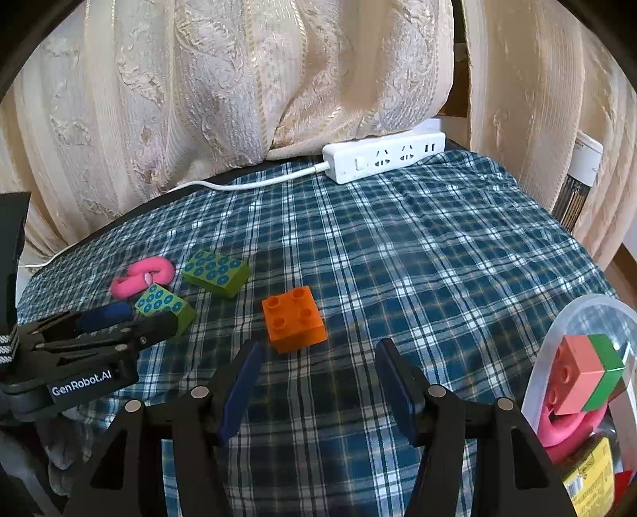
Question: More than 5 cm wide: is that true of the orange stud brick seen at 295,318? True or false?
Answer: false

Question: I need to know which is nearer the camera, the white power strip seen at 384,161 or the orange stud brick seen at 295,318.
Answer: orange stud brick

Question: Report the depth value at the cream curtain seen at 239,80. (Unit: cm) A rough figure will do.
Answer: 20

